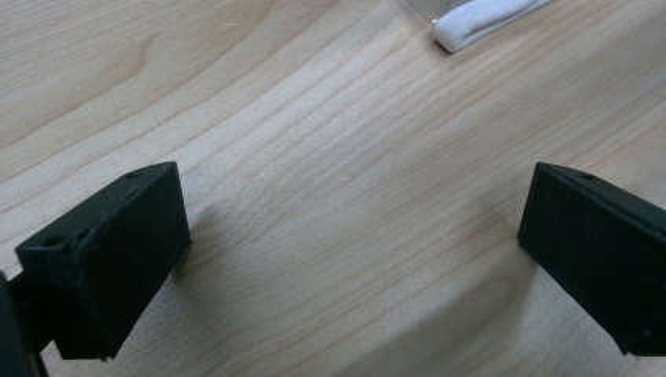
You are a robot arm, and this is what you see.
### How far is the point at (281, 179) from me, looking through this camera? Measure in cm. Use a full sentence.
Along the camera's viewing axis, the point at (281, 179) is 10.0 centimeters out.

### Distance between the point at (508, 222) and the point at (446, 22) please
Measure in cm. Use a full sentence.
The actual distance between the point at (508, 222) and the point at (446, 22) is close to 7.1 centimeters.

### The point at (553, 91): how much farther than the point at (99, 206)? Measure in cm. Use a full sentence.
The difference in camera distance, the point at (553, 91) minus the point at (99, 206), is 5.4 centimeters.

